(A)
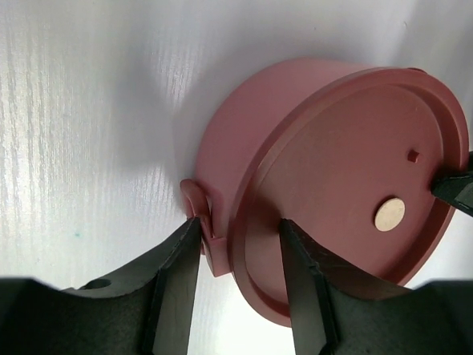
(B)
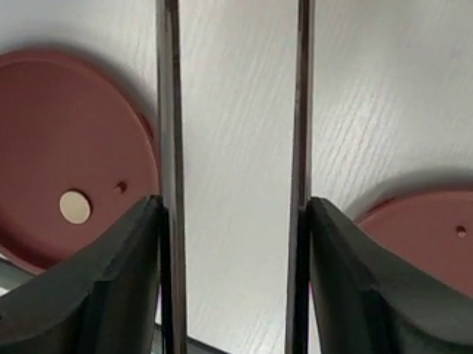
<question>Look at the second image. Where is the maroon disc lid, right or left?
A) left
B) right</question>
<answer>A)</answer>
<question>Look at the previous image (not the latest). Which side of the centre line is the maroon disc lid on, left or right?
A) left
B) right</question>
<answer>B)</answer>
